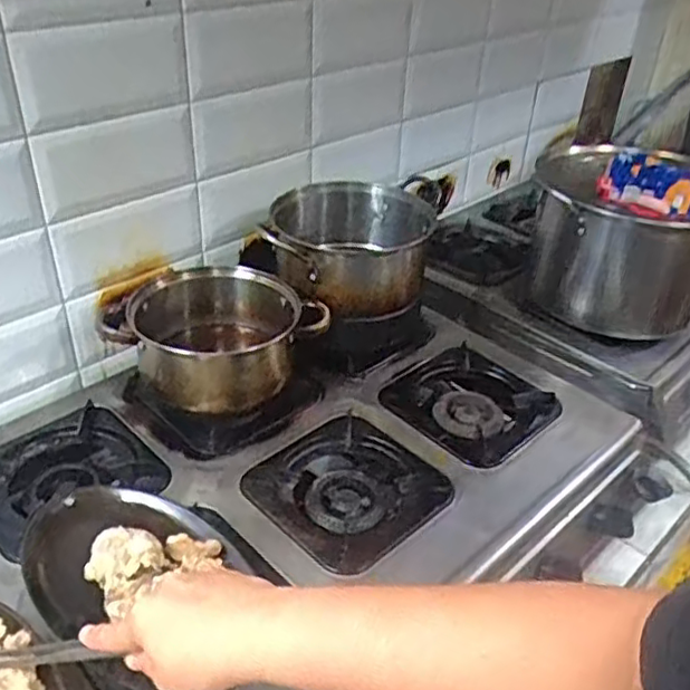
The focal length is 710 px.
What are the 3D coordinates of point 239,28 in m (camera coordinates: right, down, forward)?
(-0.165, -0.496, 1.114)

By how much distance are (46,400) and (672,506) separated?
0.803 meters

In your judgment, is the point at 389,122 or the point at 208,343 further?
the point at 389,122

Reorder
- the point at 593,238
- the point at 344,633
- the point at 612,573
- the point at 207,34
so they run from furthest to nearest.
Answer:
the point at 207,34 → the point at 593,238 → the point at 612,573 → the point at 344,633

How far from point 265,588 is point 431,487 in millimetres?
352

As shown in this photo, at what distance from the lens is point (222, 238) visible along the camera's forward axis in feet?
3.254

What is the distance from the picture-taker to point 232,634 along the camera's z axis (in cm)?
42.2

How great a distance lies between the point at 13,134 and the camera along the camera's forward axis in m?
0.735

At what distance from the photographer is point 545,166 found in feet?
3.559

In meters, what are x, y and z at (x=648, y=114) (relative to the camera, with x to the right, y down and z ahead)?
(0.491, -0.374, 1.151)

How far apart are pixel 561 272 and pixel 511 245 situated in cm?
14.5

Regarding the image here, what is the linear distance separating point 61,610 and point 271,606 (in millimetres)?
244

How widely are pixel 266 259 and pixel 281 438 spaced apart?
29.4cm

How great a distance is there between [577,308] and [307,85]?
1.931 ft

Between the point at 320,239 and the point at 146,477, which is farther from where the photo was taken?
the point at 320,239

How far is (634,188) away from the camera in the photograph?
2.925 ft

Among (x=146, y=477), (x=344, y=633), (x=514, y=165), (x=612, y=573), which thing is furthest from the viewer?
(x=514, y=165)

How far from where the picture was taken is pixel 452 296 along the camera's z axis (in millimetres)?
1104

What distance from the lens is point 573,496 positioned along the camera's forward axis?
2.557 ft

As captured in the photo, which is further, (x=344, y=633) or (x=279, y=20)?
(x=279, y=20)

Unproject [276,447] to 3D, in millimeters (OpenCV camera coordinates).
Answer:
(-79, 118, 817)

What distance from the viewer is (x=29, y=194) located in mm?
771

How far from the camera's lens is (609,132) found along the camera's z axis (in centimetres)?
167.5
